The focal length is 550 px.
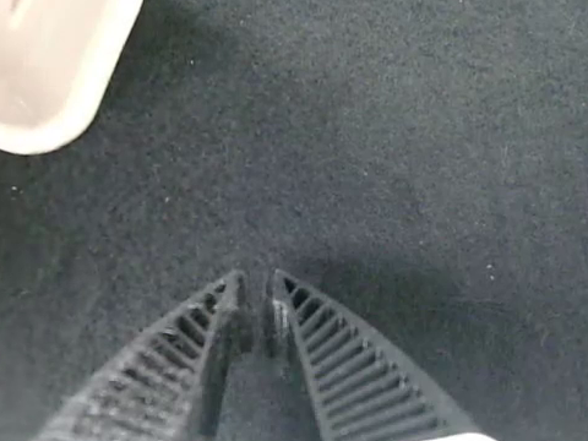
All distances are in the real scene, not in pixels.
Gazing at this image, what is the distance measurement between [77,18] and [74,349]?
7.9cm

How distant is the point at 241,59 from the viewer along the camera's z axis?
153 mm

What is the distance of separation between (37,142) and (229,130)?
49 mm

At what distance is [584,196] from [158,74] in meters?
0.118

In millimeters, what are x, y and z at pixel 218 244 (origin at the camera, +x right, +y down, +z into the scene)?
(-19, 6, 141)

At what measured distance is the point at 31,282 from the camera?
138 millimetres

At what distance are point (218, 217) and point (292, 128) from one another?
31 mm

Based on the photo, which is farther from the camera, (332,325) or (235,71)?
(235,71)

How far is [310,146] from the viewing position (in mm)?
148

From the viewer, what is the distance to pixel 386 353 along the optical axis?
3.86 inches

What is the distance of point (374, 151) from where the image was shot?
5.82 inches

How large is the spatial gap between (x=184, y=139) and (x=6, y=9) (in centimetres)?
5.2

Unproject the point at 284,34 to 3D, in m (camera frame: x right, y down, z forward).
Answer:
(-0.003, -0.052, 0.155)

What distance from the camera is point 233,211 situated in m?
0.143

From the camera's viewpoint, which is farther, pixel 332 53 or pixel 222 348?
pixel 332 53

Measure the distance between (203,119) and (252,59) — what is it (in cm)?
2.2

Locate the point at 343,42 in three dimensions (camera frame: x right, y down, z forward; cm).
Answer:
(1.4, -5.0, 15.5)

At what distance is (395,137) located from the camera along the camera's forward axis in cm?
14.9

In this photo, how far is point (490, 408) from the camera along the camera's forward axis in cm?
13.3

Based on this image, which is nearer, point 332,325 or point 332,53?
point 332,325

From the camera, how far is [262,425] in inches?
4.96
